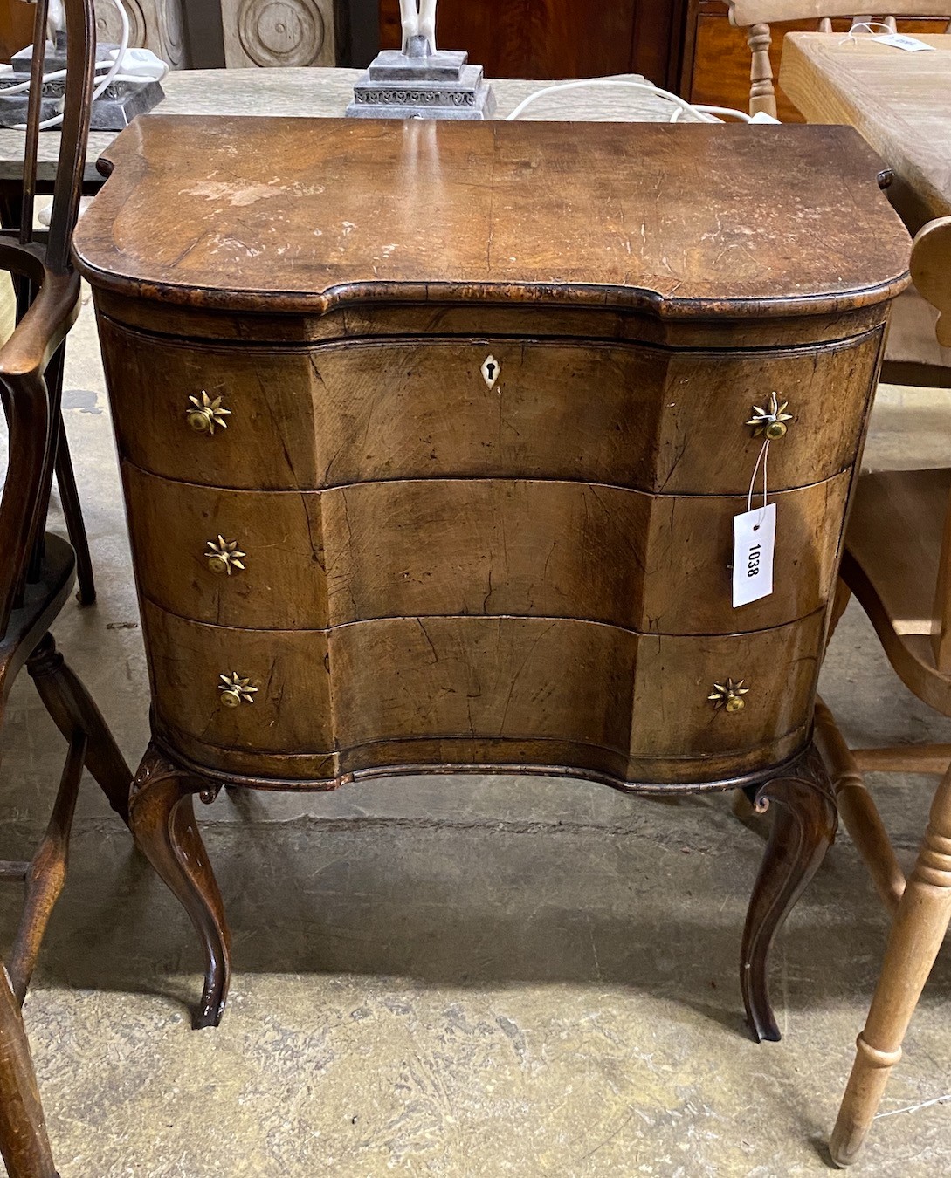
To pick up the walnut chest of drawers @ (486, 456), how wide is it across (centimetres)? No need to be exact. 54 centimetres.
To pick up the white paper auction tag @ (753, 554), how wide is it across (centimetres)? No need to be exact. 3 centimetres.
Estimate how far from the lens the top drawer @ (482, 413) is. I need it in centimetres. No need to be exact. 125 centimetres.
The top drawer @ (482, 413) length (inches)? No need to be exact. 20 inches.
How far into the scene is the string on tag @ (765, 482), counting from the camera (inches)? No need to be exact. 49 inches.
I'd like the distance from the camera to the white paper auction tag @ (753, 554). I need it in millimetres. 1273 millimetres.
